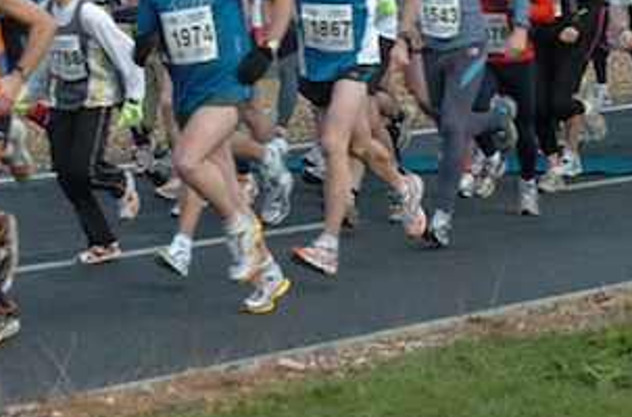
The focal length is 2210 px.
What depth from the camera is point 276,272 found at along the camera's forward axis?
408 inches

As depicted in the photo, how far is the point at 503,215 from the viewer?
13550 millimetres

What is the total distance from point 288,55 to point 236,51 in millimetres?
4652

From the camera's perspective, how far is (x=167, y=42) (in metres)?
10.4

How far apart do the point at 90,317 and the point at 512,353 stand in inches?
96.2

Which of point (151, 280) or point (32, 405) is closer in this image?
point (32, 405)

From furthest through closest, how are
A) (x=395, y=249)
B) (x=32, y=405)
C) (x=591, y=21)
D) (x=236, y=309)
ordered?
(x=591, y=21), (x=395, y=249), (x=236, y=309), (x=32, y=405)

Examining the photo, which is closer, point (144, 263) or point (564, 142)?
point (144, 263)

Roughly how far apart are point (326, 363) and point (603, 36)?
736cm

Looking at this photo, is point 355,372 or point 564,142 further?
point 564,142

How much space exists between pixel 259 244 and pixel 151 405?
7.48 ft

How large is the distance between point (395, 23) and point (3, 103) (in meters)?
4.23

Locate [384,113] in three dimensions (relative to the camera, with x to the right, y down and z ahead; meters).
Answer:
(0.44, -0.60, 14.10)

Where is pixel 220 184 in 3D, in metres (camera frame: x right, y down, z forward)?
(-0.44, -0.11, 10.17)

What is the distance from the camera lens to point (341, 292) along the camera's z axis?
1084 cm

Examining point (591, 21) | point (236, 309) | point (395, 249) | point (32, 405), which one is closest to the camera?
point (32, 405)

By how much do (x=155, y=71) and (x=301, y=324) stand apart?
18.3ft

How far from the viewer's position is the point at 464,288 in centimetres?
1085

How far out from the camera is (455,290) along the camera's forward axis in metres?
10.8

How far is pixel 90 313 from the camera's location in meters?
10.4

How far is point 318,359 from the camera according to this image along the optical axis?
9.00 meters

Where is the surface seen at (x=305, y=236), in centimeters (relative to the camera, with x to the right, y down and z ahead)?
(-6, 16, 1286)

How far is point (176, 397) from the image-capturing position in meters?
8.24
